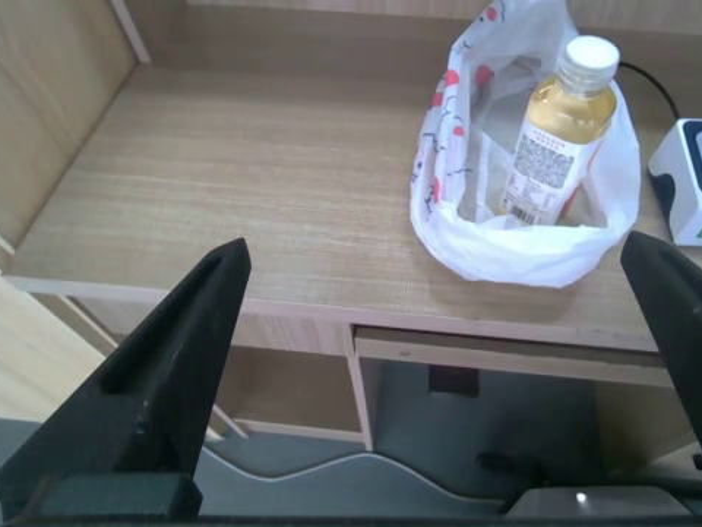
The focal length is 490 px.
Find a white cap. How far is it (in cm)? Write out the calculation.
Position in the image: (588, 60)
Opposite edges: (562, 54), (614, 72)
Span in the image = √((614 − 562)² + (72 − 54)²) = 55 px
Physical span ≈ 3.7 cm
Depth = focal length × physical span ÷ span in the image = 490 × 3.7 ÷ 55 = 33.0 cm
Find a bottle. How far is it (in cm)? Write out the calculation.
Position in the image: (572, 103)
Opposite edges: (525, 115), (598, 145)
Span in the image = √((598 − 525)² + (145 − 115)²) = 79 px
Physical span ≈ 5.8 cm
Depth = focal length × physical span ÷ span in the image = 490 × 5.8 ÷ 79 = 36.0 cm
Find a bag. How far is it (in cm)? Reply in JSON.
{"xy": [495, 249], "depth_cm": 36.2}
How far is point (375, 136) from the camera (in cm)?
52.5
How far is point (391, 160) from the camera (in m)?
0.505
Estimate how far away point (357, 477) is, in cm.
97.2
